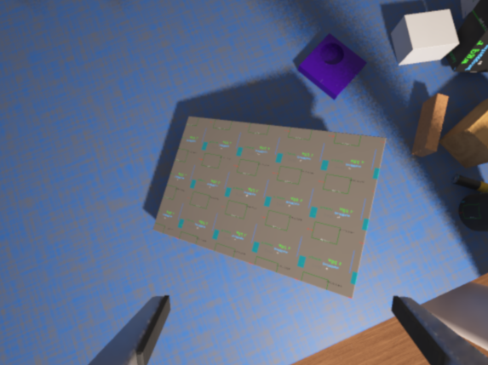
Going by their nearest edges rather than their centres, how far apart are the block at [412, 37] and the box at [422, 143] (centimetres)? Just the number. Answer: 6.6
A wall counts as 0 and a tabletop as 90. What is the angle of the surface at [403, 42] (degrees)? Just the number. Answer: 0
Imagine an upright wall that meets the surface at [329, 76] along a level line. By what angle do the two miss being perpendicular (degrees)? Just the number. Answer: 0
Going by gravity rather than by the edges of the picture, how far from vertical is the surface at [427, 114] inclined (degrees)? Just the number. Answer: 0
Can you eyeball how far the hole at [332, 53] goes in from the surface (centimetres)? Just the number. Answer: 1.0
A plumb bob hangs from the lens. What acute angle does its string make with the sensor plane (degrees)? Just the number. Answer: 82
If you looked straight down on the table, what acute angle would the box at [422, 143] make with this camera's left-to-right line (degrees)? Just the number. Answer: 73
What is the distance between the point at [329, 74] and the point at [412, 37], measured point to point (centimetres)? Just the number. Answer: 12.3
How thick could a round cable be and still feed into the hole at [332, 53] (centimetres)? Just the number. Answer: 3.6
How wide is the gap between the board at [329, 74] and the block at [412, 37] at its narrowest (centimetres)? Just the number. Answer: 5.5
